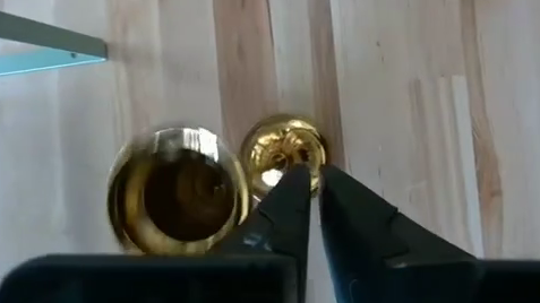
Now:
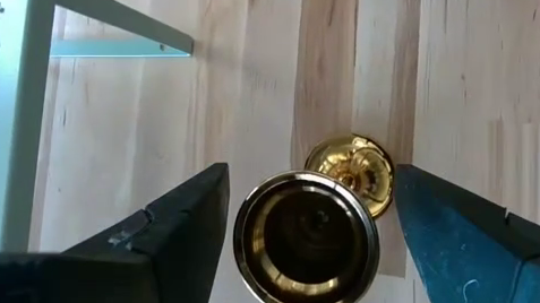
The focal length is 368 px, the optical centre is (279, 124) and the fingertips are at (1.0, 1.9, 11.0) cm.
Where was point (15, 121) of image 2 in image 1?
out of view
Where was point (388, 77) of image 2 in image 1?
[307, 52]
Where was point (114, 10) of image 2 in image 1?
[8, 23]
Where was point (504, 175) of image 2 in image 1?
[427, 130]
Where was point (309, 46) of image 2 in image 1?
[226, 32]
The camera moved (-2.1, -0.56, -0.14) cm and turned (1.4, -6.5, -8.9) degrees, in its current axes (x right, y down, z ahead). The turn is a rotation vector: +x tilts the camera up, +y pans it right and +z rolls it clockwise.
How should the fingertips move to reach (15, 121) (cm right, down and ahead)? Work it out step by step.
In image 1: out of view, so can't triangulate
Estimated depth ≈ 15.5 cm
Right of the camera ≈ -11.3 cm
Down from the camera ≈ -0.1 cm
Offset = (right, down, depth) - fingertips = (-11.3, -0.1, 15.5) - (1.0, 1.9, 11.0) = (-12.3, -2.0, 4.5) cm
Is that point where the fingertips would close? no
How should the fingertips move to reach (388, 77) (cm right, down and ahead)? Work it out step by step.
In image 1: (307, 52)
Lens distortion: small
Without the rotation = (307, 52) rotated by (-1.4, 6.5, 8.9) degrees = (359, 69)
Shift in x = 359 - 388 = -29 px
Pixels from centre = 359 - 279 = 80 px
Depth = (focal length * move right - pixels from centre * move ahead) / shift = (368 * (-2.1) - 80 * (-0.14)) / (-29) = (-772.8 - (-11.2)) / (-29) = -761.6 / (-29) = 26.3 cm
Right of the camera = (x - centre x) * depth / focal length = (388 - 279) * 26.3 / 368 = 7.8 cm
Down from the camera = (y - centre y) * depth / focal length = (77 - 124) * 26.3 / 368 = -3.4 cm
Offset = (right, down, depth) - fingertips = (7.8, -3.4, 26.3) - (1.0, 1.9, 11.0) = (6.8, -5.3, 15.3) cm
Is that point where the fingertips would close? no
